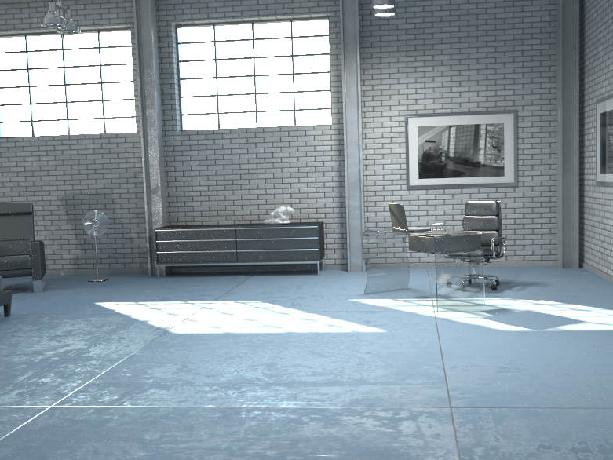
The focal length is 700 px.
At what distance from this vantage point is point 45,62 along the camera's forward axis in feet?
33.9

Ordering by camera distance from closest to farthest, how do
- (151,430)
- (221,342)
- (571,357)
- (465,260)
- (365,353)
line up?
(151,430), (571,357), (365,353), (221,342), (465,260)

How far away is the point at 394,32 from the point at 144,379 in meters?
6.36

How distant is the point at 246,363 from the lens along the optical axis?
4.98 m

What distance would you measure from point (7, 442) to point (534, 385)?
2.98 metres

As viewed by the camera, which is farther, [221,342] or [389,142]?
[389,142]

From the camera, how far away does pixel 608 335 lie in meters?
5.33

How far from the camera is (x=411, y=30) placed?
9.33 meters

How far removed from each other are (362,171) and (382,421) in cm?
591

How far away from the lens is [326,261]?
9.76 metres

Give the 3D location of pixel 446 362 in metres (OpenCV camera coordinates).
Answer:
(0.97, 0.92, 4.77)

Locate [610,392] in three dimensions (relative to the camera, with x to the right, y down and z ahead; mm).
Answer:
(1772, 950, 3969)

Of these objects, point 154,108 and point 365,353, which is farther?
point 154,108

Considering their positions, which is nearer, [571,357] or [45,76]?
[571,357]

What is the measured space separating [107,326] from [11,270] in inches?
110

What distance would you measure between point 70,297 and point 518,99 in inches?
244

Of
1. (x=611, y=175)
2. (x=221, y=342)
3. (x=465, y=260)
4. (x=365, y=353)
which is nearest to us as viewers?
(x=365, y=353)

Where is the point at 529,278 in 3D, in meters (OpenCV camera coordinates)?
(2.70, 0.59, 8.33)

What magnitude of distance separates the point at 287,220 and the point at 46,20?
12.3 feet

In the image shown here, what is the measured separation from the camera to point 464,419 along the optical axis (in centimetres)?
365

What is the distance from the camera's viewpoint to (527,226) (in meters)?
9.31

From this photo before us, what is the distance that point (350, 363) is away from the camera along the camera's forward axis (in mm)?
4862

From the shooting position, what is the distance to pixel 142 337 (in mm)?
5964
